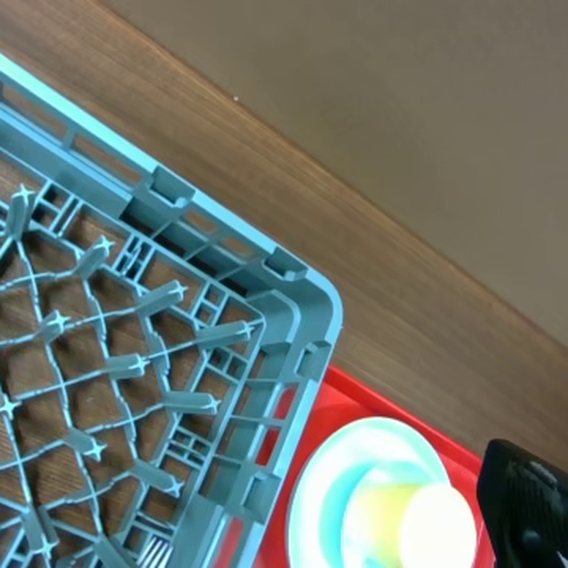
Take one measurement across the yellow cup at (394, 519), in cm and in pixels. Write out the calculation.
Physical size ≈ 9.6 cm
Endpoints: (344, 519), (472, 519)
Size in pixels = 472 - 344 = 128 px
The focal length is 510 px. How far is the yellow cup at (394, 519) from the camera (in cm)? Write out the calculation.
Depth = focal length · physical size / size in pixels = 510 · 9.6 / 128 = 38.2 cm
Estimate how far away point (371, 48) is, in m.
0.383
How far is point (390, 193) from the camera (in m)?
0.518
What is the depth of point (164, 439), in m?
0.381
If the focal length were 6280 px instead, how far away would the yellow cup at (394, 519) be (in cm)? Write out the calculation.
Depth = focal length · physical size / size in pixels = 6280 · 9.6 / 128 = 471.0 cm
